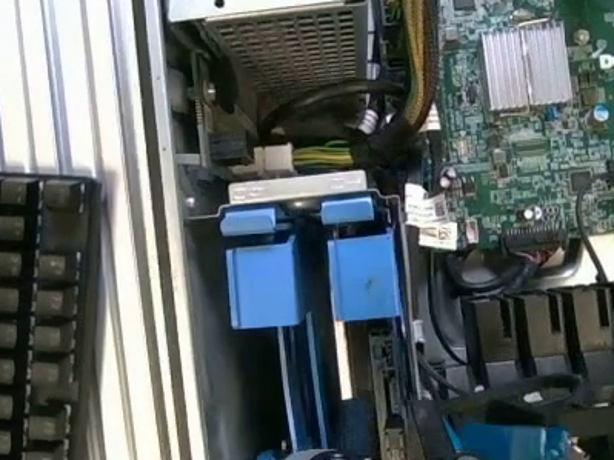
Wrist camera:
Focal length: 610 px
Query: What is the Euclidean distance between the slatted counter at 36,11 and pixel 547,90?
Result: It's about 30.5 centimetres.
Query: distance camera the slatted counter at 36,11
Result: Roughly 37.8 centimetres from the viewpoint.
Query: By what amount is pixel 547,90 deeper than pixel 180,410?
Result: By about 12.9 centimetres.
